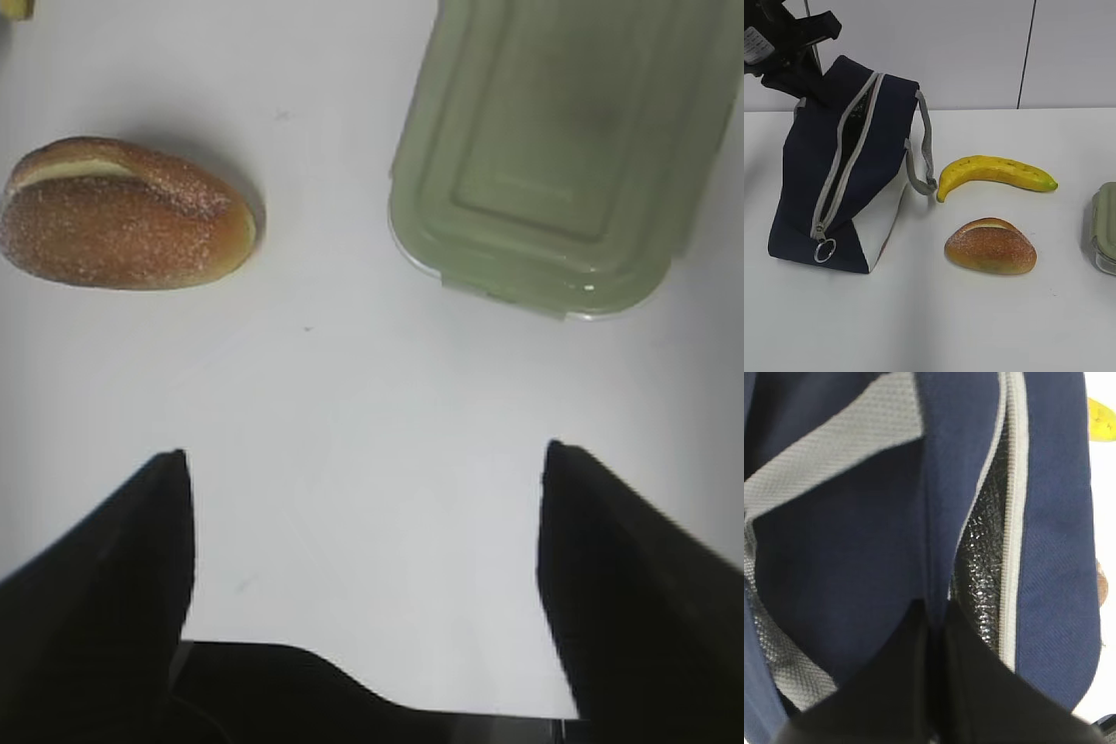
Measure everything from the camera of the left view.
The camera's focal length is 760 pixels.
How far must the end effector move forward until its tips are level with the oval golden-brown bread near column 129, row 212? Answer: roughly 20.0 cm
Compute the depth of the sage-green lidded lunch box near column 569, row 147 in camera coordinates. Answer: roughly 25.9 cm
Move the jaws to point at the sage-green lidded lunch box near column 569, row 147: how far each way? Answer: right: 7.3 cm; up: 2.6 cm
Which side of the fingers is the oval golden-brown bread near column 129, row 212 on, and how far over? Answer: left: 8.9 cm
